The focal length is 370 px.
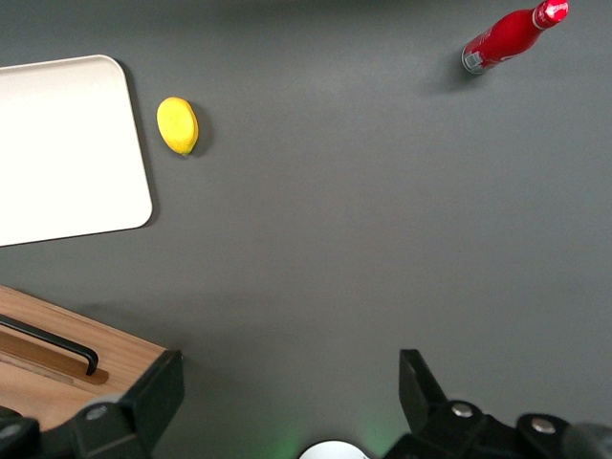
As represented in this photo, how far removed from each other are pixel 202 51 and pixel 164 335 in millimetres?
483

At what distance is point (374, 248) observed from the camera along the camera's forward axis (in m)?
0.637

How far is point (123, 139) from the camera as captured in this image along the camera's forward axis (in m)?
0.593

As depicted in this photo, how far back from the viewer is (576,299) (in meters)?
0.666

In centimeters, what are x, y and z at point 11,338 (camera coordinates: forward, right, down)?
(52.4, -42.9, 15.7)

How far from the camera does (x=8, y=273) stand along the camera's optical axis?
625 mm

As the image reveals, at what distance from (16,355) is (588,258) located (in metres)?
0.921

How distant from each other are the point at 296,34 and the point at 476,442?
1.998 ft

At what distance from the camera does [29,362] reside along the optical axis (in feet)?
1.626

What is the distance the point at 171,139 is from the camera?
560mm

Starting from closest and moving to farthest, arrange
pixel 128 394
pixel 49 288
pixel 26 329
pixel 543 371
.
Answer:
pixel 128 394 → pixel 26 329 → pixel 49 288 → pixel 543 371

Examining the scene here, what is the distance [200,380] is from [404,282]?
1.346ft

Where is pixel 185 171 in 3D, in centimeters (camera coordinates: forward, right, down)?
(60.6, -20.5, -9.6)

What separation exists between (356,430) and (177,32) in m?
0.760

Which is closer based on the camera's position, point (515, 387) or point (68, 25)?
point (68, 25)

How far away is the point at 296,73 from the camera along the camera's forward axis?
585 millimetres

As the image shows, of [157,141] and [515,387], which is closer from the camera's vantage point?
[157,141]

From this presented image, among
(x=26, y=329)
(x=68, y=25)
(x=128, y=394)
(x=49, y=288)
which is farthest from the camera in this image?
(x=49, y=288)

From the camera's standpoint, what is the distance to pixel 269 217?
2.042 ft

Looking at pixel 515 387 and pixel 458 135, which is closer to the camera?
pixel 458 135

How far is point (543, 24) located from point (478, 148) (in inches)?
8.54

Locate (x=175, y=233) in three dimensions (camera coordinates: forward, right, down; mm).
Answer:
(622, -228, 6)

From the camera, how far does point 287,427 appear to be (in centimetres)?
69.1
